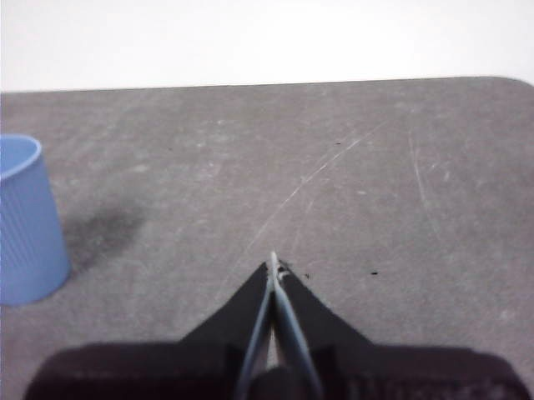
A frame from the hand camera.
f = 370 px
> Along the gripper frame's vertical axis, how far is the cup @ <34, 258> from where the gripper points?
Down by 5.9 cm
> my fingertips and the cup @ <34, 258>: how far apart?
Approx. 20.5 cm
